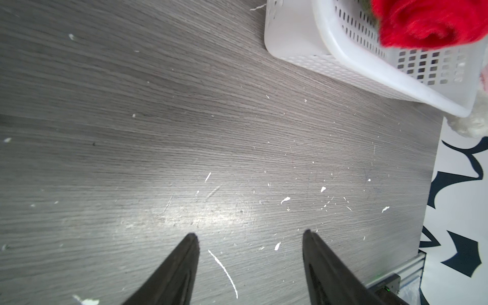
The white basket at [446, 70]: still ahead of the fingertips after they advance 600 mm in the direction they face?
no
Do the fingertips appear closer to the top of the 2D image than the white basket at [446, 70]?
No.
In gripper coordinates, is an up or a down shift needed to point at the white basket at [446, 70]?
You'd move up.
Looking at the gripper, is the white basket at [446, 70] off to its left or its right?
Going by the photo, right.
